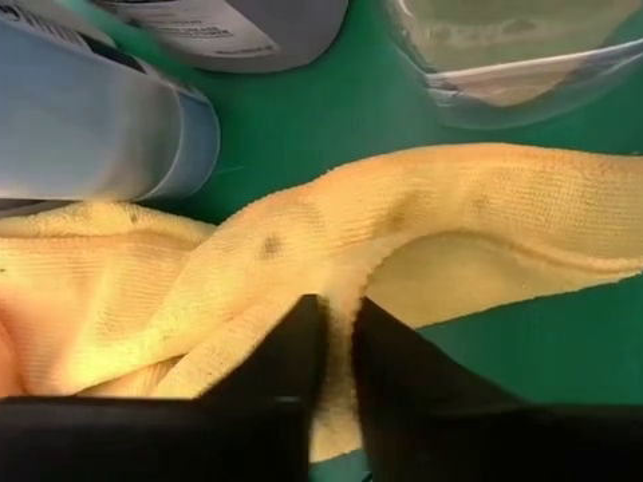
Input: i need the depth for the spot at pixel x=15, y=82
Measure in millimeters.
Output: 104
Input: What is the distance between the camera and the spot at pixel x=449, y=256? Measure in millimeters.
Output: 140
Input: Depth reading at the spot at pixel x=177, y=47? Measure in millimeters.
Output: 162
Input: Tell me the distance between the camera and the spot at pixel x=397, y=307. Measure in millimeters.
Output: 144
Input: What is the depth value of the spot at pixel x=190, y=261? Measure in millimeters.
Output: 153
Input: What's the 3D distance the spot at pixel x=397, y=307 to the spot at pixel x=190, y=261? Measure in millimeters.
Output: 73
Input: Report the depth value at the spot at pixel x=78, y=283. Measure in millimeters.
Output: 161
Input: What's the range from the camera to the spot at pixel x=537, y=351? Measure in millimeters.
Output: 155
